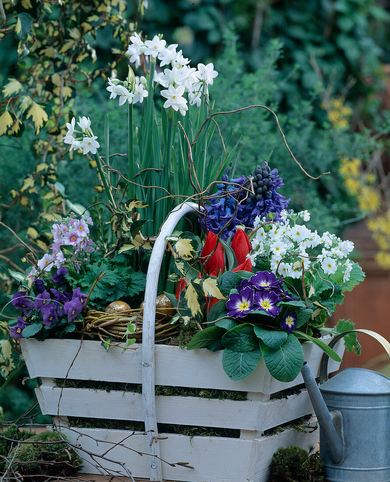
<question>i need the depth for the primrose green leaf located at (318, 344)</question>
<answer>0.945 m</answer>
<question>What distance is the watering can spout located at (325, 417) from the camera at?</question>
<answer>0.947 m</answer>
<question>Depth to the golden decorative egg located at (162, 308), please.</question>
<answer>0.988 m</answer>
<question>Between the primrose green leaf located at (318, 344) and the golden decorative egg located at (162, 308), how far is it?</question>
<answer>0.222 m</answer>
<question>Give the 3D distance separating the spot at (240, 351) and the watering can spout located at (325, 417).</question>
<answer>0.154 m</answer>
<question>how far away is the spot at (330, 254) from the camera in this shot</question>
<answer>0.996 m</answer>
